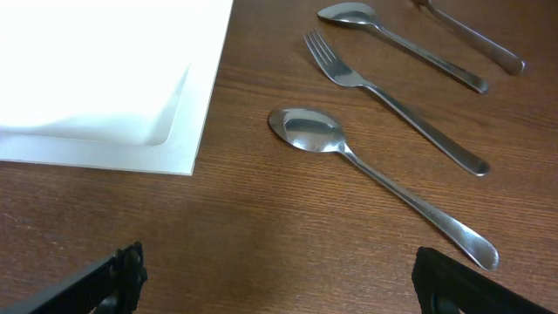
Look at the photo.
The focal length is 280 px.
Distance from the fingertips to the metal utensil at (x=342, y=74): 217 millimeters.
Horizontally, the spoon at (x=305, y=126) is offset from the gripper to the right.
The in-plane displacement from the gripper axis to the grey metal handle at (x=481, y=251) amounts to 141 millimeters right and 69 millimeters down.
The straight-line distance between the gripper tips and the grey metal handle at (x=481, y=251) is 175 millimeters.
